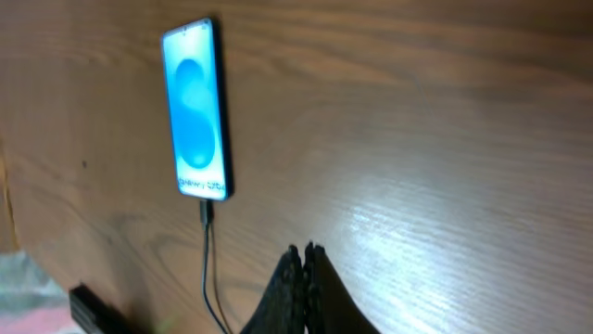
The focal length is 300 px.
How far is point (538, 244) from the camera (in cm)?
15.9
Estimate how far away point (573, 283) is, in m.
0.154
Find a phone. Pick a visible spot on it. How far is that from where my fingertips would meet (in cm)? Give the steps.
Where the fingertips would meet: pixel (293, 276), depth ≈ 9.5 cm
Phone: pixel (192, 57), depth ≈ 26.9 cm
Forward = object depth - fingertip depth = 26.9 - 9.5 = 17.4 cm
Right of the fingertips ≈ -9.1 cm
Down from the fingertips ≈ -13.2 cm
Straight-line distance = sqrt(forward^2 + right^2 + down^2) = sqrt(17.4^2 + (-9.1)^2 + (-13.2)^2) = 23.7 cm
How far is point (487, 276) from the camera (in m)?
0.175
